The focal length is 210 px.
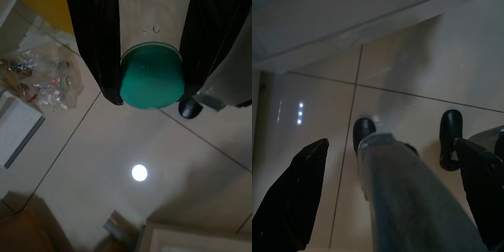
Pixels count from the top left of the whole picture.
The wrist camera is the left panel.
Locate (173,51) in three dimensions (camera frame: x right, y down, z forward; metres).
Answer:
(0.019, -0.029, 0.082)

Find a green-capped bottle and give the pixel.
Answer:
(150, 76)

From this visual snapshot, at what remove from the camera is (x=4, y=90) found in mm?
617

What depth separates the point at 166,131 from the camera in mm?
614

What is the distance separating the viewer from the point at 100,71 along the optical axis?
0.08 metres

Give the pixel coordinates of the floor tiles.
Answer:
(118, 173)

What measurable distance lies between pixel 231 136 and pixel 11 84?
683 millimetres

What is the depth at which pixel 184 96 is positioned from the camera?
92 millimetres

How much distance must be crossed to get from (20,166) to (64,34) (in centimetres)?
45.9

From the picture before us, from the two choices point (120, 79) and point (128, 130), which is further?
point (128, 130)

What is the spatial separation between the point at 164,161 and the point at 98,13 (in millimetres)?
577

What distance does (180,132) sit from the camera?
607 mm

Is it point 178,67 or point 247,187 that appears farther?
point 247,187

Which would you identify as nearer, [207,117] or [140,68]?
[140,68]

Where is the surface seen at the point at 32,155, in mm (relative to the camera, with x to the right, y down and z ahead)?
(-311, 97, 690)

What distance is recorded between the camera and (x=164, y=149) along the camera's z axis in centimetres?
61.2

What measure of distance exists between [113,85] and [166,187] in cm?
57.0

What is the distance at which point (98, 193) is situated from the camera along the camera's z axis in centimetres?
64.4

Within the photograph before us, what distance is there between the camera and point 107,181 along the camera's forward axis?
2.099 ft
